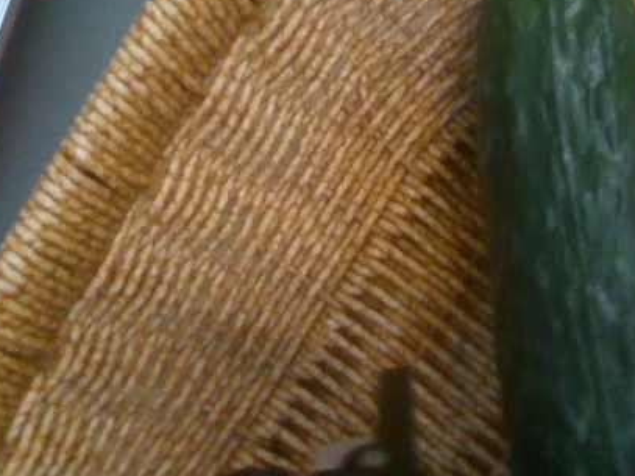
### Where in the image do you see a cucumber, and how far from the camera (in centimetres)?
(588, 269), 19 centimeters

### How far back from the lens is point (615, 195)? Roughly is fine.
It's 19 centimeters away.

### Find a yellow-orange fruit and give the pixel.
I can't answer that: there isn't a yellow-orange fruit in the photo.

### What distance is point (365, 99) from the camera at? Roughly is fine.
About 23 centimeters from the camera.

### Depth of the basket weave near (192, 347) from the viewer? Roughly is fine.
23 centimeters, roughly.

